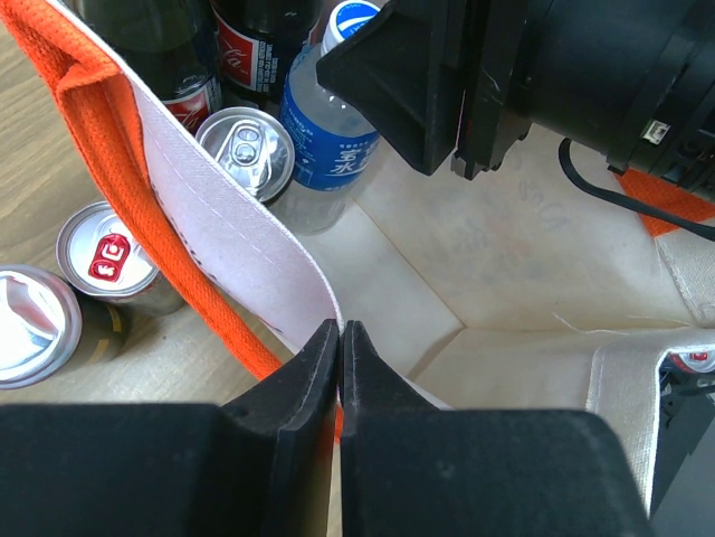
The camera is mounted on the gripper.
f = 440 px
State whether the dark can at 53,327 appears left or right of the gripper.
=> left
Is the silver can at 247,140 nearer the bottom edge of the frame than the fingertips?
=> No.
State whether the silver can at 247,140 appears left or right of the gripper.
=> left
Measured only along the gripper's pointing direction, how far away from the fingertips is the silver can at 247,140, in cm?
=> Roughly 12.6 cm ahead of the tips.
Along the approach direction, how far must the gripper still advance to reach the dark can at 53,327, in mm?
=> 28 mm.
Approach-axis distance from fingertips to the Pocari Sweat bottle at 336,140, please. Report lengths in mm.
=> The Pocari Sweat bottle at 336,140 is 127 mm ahead.
